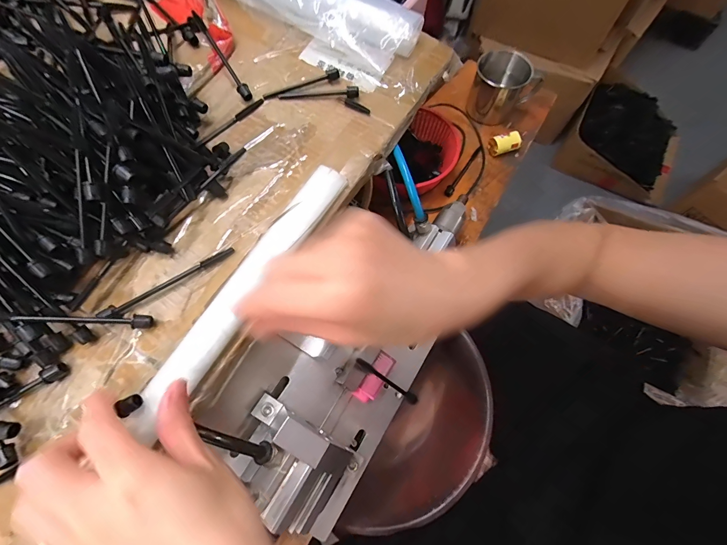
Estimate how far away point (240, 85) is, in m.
0.305
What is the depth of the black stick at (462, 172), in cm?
45.5
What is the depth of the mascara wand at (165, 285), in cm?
24.4
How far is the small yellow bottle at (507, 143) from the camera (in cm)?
46.0
